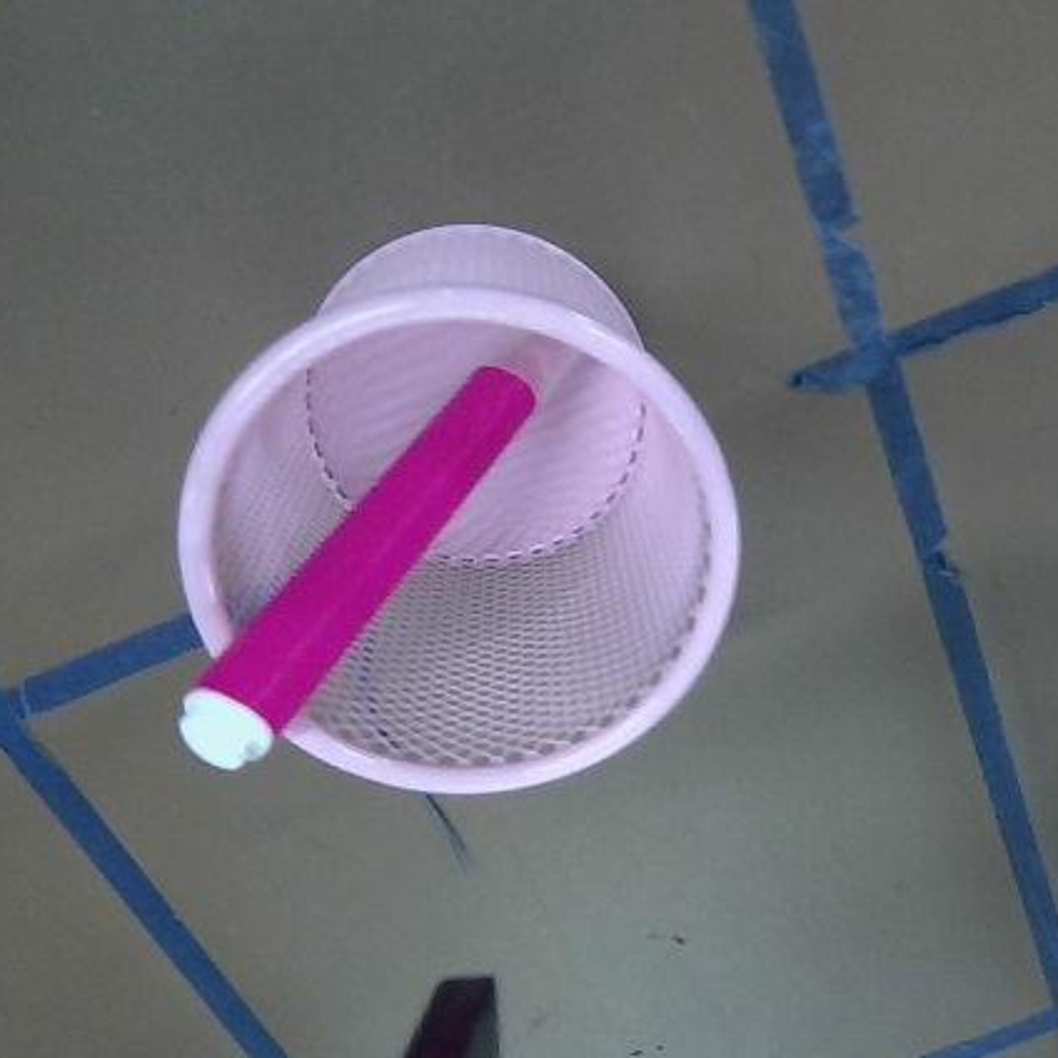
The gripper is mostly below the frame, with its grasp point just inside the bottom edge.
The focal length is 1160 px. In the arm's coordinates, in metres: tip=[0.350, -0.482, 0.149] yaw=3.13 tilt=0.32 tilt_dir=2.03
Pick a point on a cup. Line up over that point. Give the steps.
Cup: pixel (699, 537)
Going straight down, the gripper lands at: (644, 588)
Gap right in the picture: about 0.002 m
Gap up in the picture: about 0.045 m
Picture right, in the arm's axes = (cos(yaw), sin(yaw)) = (cos(3.13), sin(3.13)) = (-1.000, 0.012)
Picture up, in the arm's axes = (-sin(yaw), cos(yaw)) = (-0.012, -1.000)
Move = gap right * picture right + gap up * picture up = 0.002 * (-1.000, 0.012) + 0.045 * (-0.012, -1.000) = (-0.003, -0.045) m
New position = tip + move = (0.350, -0.482) + (-0.003, -0.045) = (0.347, -0.527) m
Distance to move = sqrt((-0.003)^2 + (-0.045)^2) = 0.045 m
Lined up to begin with (within 0.02 m)? 0.045 >= 0.02, so no
